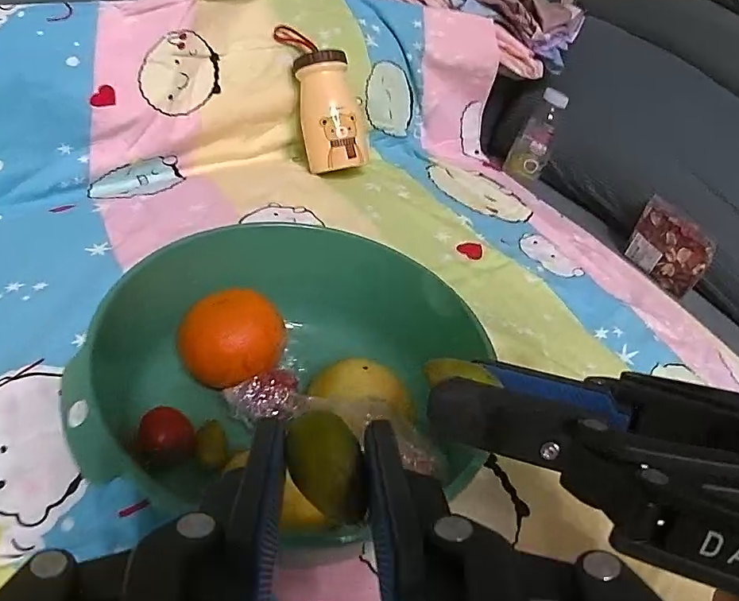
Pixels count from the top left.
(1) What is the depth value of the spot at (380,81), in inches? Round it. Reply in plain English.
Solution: The camera is 24 in from the spot at (380,81).
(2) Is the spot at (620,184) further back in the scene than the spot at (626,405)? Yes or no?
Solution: Yes
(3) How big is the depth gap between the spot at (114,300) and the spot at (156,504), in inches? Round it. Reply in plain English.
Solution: It's 3 in deeper.
